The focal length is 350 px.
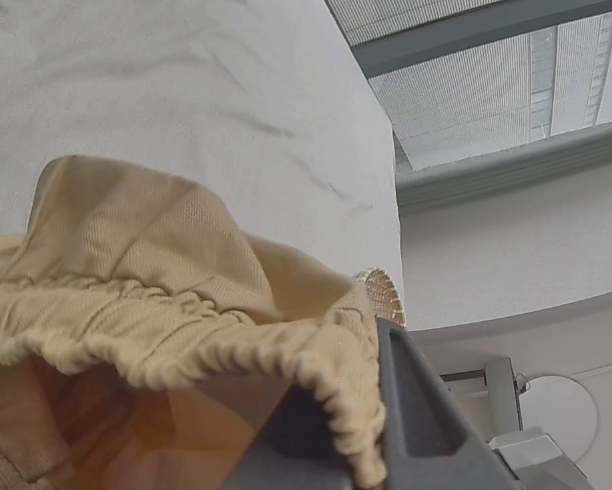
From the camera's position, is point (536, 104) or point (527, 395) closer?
point (536, 104)

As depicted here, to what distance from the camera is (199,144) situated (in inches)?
16.54

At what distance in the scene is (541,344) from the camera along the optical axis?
2.154 metres

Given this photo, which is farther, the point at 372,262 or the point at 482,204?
the point at 482,204

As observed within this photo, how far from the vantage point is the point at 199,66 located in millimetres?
419

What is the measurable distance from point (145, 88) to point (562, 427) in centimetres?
285.9

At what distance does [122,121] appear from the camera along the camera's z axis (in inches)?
12.66

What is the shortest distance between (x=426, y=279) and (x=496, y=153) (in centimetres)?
81.7

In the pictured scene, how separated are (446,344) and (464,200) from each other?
1.136 metres

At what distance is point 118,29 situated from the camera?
0.304 metres

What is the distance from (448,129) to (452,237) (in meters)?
0.661

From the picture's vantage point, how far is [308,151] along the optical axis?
69.8cm

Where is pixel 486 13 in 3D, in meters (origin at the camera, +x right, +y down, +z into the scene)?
(0.710, -0.885, 1.027)

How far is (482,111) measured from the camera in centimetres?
147.6

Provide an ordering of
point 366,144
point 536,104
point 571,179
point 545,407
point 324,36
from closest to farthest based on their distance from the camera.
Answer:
point 324,36 → point 366,144 → point 536,104 → point 571,179 → point 545,407

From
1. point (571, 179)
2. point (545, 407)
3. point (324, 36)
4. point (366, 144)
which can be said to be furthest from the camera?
point (545, 407)

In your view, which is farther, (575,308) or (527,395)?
(527,395)

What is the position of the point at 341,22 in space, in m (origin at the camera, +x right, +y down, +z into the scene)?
(0.124, -0.873, 1.173)

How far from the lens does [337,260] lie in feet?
2.489

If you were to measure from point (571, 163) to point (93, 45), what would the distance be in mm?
2188

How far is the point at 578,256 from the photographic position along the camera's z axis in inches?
62.21

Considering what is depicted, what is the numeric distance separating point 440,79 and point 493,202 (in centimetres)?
91.9

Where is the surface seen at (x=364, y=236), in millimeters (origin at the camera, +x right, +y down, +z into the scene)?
(159, -20, 946)
